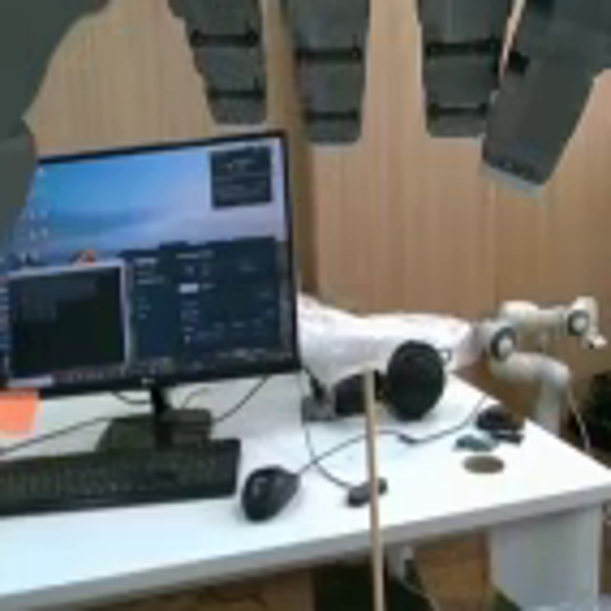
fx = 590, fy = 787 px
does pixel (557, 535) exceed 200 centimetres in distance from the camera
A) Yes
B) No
B)
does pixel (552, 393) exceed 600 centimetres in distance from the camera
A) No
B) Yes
A)
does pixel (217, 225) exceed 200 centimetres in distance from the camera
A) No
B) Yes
A)
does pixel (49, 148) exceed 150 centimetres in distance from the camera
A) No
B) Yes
B)
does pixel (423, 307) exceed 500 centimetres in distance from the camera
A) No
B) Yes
A)
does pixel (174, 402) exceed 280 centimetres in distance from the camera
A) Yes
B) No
B)
